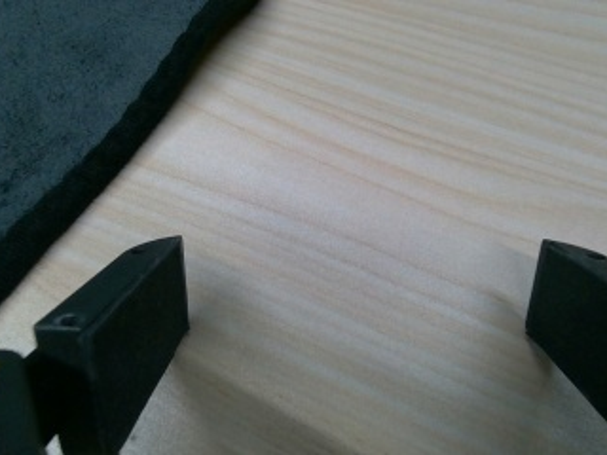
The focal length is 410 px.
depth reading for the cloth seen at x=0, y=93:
13.0cm
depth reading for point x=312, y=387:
9.4cm
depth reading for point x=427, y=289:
10.5cm
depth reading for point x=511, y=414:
9.1cm
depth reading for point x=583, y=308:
7.2cm
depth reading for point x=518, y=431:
8.9cm
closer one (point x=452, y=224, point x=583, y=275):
point x=583, y=275
